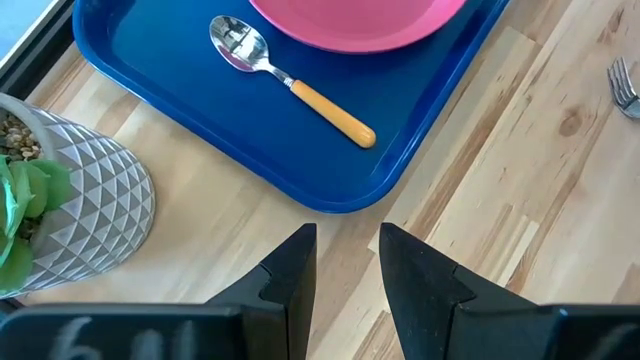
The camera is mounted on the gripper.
If the handle at (356, 130) were pushed sideways until it fit snugly against the fork at (618, 74), which way would it travel in the photo, right or left? Answer in JSON.
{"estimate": "right"}
Tracing a straight line with your finger from the handle at (356, 130) toward the spoon at (238, 40), do you move left or right? Answer in JSON.
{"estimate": "left"}
A vertical line sweeps across the photo from right to left. Which does it reach last, the spoon at (238, 40) or the fork at (618, 74)? Answer in JSON.
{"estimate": "the spoon"}
If you crop this photo a little at a time from the bottom edge, which of the handle at (356, 130) or the fork at (618, 74) gets cut off first? Answer in JSON.
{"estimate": "the handle"}
